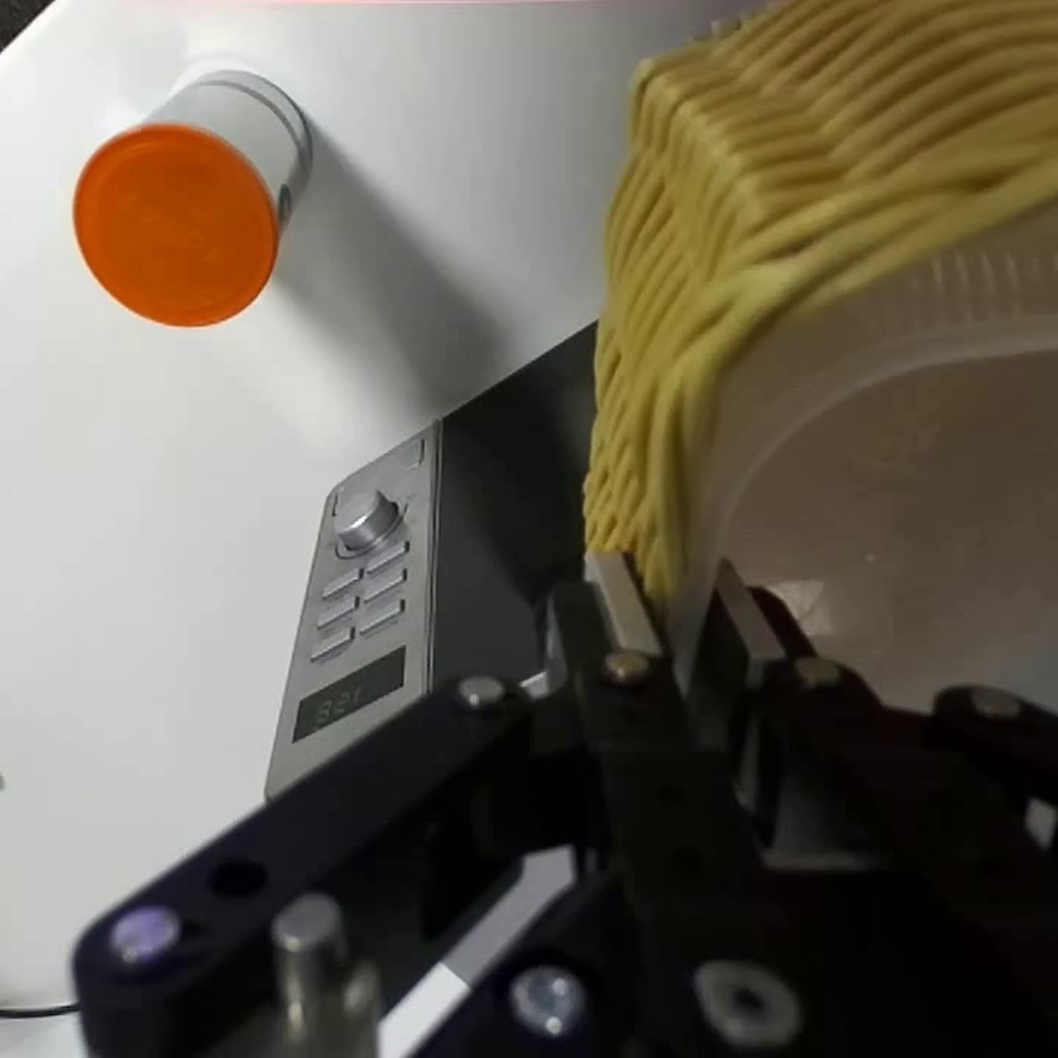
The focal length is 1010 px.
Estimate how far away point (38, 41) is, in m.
0.466
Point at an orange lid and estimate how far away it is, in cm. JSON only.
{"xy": [175, 215], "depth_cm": 37.6}
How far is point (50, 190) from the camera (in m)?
0.502
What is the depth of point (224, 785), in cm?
73.0
